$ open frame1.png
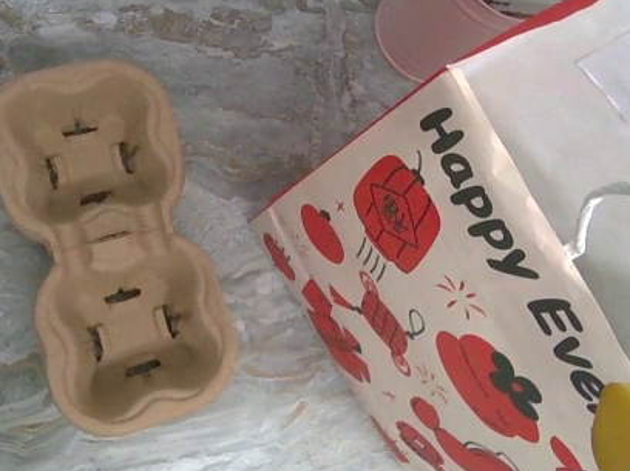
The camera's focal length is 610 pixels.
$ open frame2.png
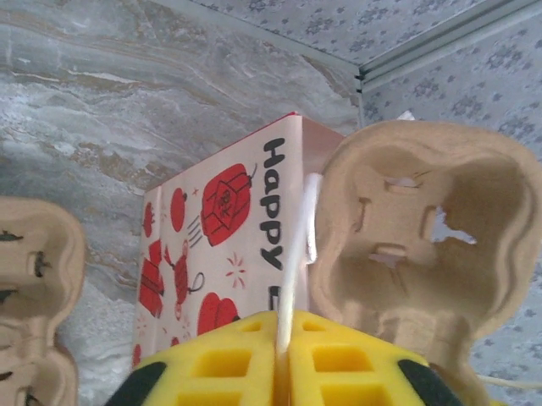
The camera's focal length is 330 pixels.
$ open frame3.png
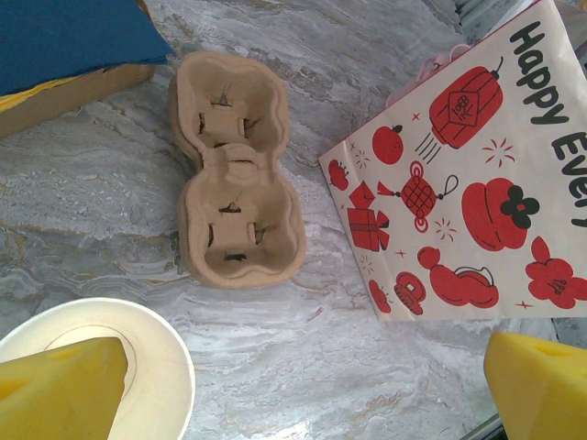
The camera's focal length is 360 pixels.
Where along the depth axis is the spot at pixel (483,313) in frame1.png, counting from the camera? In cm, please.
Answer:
~24.4 cm.
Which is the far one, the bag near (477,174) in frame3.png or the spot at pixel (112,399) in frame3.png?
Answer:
The bag near (477,174) in frame3.png.
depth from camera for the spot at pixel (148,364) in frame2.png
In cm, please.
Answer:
~6.2 cm.
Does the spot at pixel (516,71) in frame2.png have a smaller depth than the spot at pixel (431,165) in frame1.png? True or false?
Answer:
False.
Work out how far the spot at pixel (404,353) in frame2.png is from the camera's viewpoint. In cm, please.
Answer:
~6.5 cm.
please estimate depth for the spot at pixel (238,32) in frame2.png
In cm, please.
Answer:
~48.1 cm.
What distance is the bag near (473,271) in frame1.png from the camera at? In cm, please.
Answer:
~23.4 cm.
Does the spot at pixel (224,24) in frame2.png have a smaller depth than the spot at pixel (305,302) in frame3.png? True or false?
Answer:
False.
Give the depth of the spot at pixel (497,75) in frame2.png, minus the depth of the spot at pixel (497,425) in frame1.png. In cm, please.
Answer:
25.4 cm.
